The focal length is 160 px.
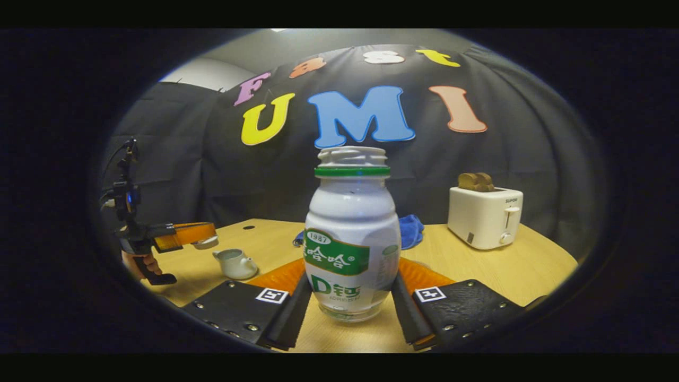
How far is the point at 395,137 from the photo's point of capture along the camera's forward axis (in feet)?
1.421

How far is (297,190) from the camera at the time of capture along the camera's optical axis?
2.002ft

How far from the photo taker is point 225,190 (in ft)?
2.301

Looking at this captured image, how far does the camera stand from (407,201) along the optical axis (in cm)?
49.2

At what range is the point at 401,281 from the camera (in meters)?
0.092

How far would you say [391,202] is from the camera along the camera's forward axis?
0.090 m

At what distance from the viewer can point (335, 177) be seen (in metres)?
0.080

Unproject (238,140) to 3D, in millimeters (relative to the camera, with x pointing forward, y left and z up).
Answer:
(634, 525, 369)

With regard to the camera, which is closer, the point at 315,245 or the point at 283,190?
the point at 315,245

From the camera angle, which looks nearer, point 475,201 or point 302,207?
point 475,201

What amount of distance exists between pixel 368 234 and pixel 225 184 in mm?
894

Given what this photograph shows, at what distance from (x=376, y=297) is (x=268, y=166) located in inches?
26.47

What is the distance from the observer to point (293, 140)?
544 mm

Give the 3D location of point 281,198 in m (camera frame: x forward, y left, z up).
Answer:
(0.651, 0.245, 0.027)

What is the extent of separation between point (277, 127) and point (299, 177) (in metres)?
0.270

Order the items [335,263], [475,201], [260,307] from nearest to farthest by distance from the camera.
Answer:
[260,307] → [335,263] → [475,201]

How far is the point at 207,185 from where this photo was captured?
664mm

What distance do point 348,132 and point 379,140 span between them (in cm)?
10.2

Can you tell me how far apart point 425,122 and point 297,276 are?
0.538m

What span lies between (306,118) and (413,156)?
40.1 centimetres

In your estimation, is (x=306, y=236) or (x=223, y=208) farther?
(x=223, y=208)

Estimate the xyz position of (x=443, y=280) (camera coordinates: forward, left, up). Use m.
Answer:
(0.079, -0.073, -0.061)

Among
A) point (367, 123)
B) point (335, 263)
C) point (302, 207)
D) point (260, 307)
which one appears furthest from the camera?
point (302, 207)
